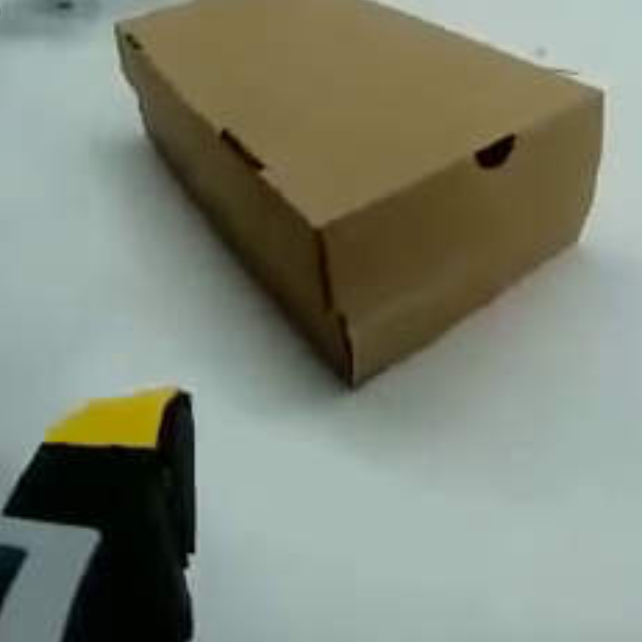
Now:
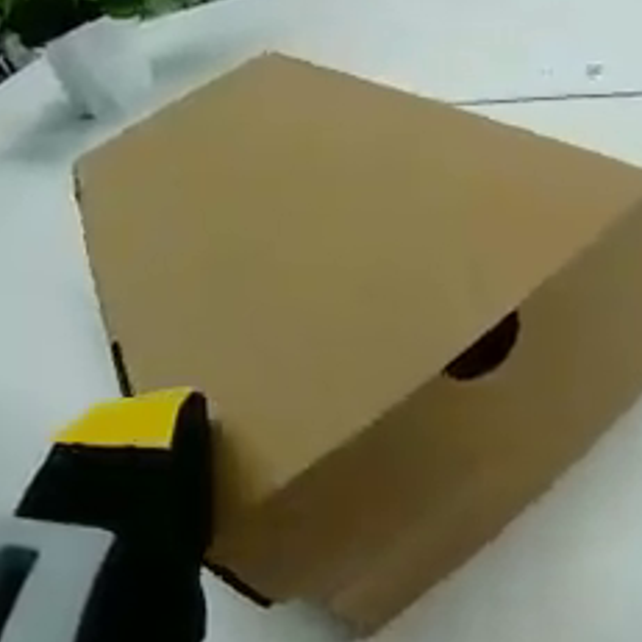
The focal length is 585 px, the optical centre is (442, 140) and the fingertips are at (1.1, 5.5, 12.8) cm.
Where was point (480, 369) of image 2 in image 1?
[491, 164]
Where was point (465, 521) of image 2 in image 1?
[436, 306]
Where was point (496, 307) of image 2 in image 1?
[498, 133]
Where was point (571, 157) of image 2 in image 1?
[539, 73]
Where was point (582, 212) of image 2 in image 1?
[543, 97]
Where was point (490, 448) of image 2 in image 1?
[470, 241]
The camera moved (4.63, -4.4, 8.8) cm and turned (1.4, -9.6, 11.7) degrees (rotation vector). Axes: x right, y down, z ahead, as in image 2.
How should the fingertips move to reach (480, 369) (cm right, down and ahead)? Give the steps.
In image 1: (491, 164)
Lens distortion: large, but it mostly cancels out here
Corrected for the turn = (491, 164) rotated by (-1.4, 9.6, -11.7) degrees = (597, 158)
Disparity in y = 158 - 369 = -211 px
Pixels from centre = 158 - 140 = 18 px
Depth = (focal length * move down - pixels from centre * move ahead) / disparity = (585 * (-4.4) - 18 * 8.8) / (-211) = (-2574 - 158.4) / (-211) = -2732.4 / (-211) = 12.9 cm
Right of the camera ~ 0.9 cm
Down from the camera ~ 5.4 cm
Offset = (right, down, depth) - fingertips = (0.9, 5.4, 12.9) - (1.1, 5.5, 12.8) = (-0.2, -0.1, 0.1) cm
Between the fingers? yes
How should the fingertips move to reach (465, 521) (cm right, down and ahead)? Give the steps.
In image 1: (436, 306)
Lens distortion: too large to triangulate
Depth by eye ~ 14.4 cm
Right of the camera ~ 0.7 cm
Down from the camera ~ 11.1 cm
Offset = (right, down, depth) - fingertips = (0.7, 11.1, 14.4) - (1.1, 5.5, 12.8) = (-0.4, 5.6, 1.6) cm
Between the fingers? no
